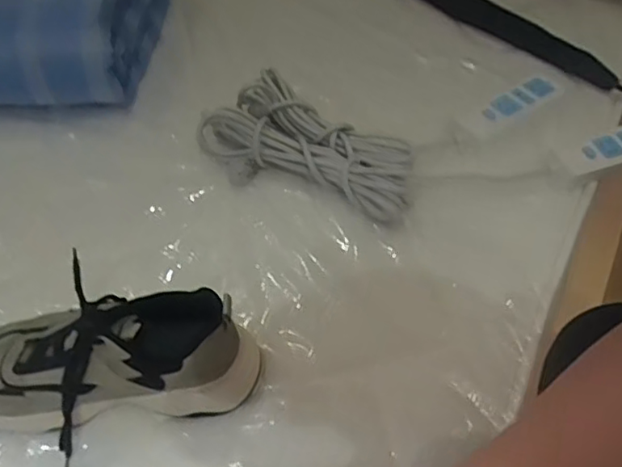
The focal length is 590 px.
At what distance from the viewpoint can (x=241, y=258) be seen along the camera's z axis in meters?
0.675

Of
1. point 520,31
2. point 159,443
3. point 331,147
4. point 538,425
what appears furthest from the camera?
point 520,31

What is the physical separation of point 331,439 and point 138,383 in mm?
177

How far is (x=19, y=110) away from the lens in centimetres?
74.3

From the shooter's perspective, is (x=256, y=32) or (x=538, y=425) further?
(x=256, y=32)

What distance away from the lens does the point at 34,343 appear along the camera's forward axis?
52.2 cm

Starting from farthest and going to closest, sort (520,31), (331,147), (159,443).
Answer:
(520,31)
(331,147)
(159,443)

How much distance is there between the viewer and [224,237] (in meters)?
0.687

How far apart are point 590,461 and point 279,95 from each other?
0.554 m

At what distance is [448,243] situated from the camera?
698mm

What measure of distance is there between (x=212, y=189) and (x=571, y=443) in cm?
50.6

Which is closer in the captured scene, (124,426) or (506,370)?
(124,426)

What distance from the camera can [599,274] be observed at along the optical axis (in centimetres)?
82.9

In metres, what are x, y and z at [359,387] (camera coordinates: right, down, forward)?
(0.045, 0.145, 0.554)

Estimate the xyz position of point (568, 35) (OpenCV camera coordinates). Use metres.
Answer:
(0.421, -0.324, 0.964)

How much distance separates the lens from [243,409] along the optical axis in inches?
21.20

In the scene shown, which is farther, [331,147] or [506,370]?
[331,147]

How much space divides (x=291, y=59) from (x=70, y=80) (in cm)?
32.3

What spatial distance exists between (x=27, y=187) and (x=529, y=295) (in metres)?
0.604

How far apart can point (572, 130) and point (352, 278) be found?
1.324 ft

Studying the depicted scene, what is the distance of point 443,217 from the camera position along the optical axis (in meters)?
0.707

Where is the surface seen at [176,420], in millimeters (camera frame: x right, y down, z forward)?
(-121, 168, 531)

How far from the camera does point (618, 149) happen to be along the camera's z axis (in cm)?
72.4
